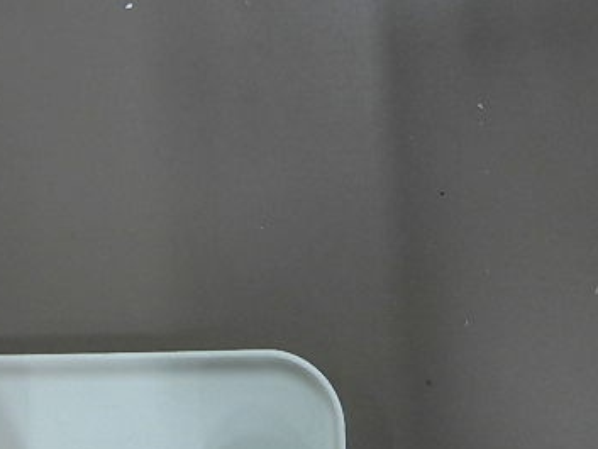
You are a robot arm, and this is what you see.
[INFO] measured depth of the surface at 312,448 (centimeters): 36.6
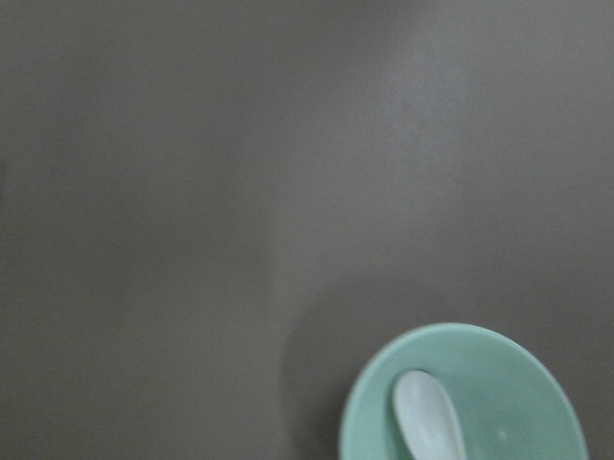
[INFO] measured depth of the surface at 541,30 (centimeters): 37.2
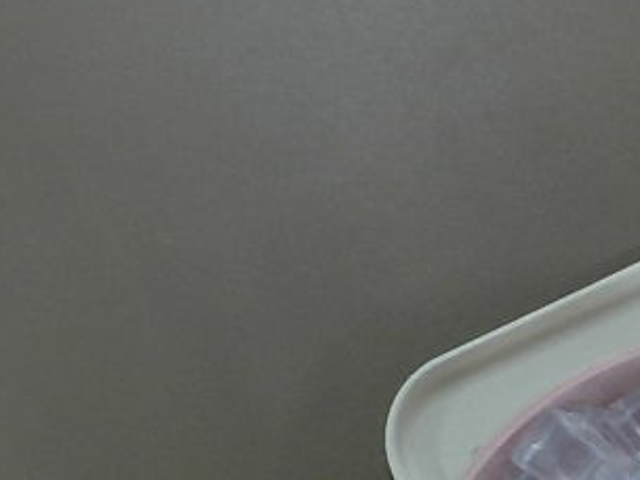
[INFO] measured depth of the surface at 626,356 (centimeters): 27.9
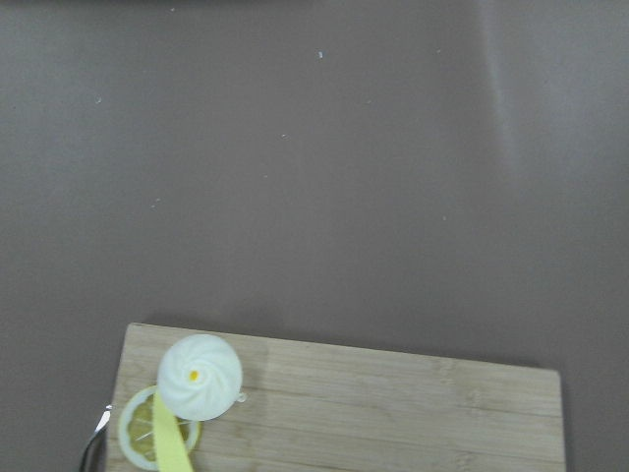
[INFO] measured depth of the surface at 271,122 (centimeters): 42.2
